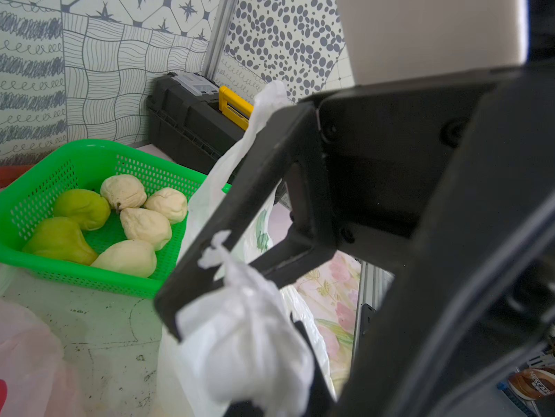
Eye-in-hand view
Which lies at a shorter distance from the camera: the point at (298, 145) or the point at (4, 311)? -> The point at (298, 145)
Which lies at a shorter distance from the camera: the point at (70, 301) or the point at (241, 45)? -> The point at (70, 301)
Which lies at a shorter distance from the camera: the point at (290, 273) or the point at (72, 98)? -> The point at (290, 273)
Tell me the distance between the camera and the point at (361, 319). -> ~58.6 centimeters
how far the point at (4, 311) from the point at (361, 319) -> ~61.9 centimeters
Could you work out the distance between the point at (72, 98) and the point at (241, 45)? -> ~44.1 centimeters
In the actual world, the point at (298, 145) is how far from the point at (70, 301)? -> ~43.3 centimeters
